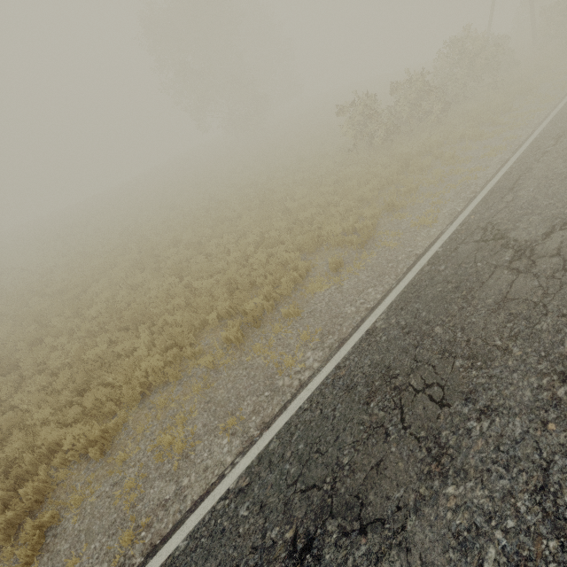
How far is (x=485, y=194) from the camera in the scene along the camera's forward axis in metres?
8.12

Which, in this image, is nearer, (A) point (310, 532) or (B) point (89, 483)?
(A) point (310, 532)

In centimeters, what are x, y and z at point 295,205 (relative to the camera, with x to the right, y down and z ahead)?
(51, -328, 1198)

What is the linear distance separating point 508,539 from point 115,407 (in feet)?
22.7

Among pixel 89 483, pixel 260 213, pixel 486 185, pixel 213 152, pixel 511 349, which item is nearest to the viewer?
pixel 511 349

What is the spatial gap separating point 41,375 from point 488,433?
1154 cm

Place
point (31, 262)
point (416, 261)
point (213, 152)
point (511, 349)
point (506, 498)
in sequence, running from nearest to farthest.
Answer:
point (506, 498)
point (511, 349)
point (416, 261)
point (31, 262)
point (213, 152)

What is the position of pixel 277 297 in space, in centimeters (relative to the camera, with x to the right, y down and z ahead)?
(-15, 37, 756)

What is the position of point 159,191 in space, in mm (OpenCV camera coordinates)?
(-11169, -8227, 25438)

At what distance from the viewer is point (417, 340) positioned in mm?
5047

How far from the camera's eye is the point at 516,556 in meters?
2.75

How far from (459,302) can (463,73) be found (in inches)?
646

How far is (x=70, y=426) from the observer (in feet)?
22.1

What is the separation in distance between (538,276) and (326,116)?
28.2 m

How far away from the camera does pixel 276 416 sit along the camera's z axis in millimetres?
4898

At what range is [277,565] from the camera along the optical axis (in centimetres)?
330

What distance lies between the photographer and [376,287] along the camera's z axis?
22.2ft

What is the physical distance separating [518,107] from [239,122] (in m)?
25.7

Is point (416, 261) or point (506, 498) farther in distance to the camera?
point (416, 261)

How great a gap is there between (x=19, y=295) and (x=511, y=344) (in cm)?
2037

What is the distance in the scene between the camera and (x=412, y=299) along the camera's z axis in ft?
19.4

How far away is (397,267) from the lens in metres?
7.11
